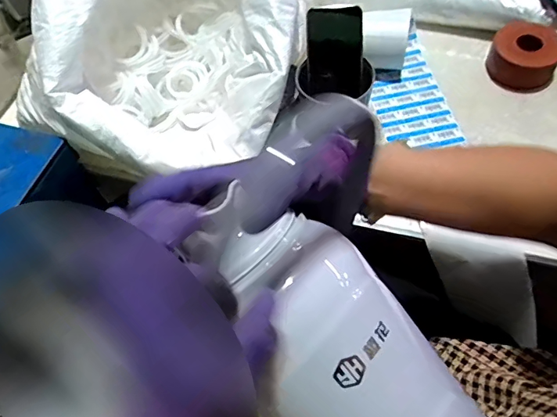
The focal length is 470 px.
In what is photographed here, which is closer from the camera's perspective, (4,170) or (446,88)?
(4,170)

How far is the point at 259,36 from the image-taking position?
2.014 ft

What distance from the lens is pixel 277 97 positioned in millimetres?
616

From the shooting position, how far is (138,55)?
67.8 centimetres

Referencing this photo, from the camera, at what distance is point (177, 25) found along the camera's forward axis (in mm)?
707

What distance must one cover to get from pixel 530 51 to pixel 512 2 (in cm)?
9.5

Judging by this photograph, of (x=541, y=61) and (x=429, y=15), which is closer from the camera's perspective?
(x=541, y=61)

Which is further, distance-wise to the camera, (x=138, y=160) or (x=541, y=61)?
(x=541, y=61)

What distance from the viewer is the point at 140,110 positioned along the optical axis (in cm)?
65.4

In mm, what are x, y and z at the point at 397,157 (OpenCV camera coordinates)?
(97, -41, 379)

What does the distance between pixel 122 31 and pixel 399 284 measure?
0.544 metres

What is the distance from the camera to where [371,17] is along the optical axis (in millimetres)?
713

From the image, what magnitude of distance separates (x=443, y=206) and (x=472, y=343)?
8.62 inches

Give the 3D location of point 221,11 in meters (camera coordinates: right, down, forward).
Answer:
(-0.087, -0.299, 0.715)

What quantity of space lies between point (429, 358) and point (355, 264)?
9.3cm

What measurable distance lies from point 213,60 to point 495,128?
42.4cm

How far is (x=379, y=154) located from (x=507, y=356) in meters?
0.310

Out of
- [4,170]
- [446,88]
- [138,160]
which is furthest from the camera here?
[446,88]

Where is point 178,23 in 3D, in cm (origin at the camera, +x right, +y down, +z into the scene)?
(-15.0, -27.9, 71.0)

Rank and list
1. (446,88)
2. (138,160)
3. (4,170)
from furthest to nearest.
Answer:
(446,88), (4,170), (138,160)

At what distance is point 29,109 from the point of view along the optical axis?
2.209 feet

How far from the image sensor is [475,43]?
739mm

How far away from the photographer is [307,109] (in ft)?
2.222
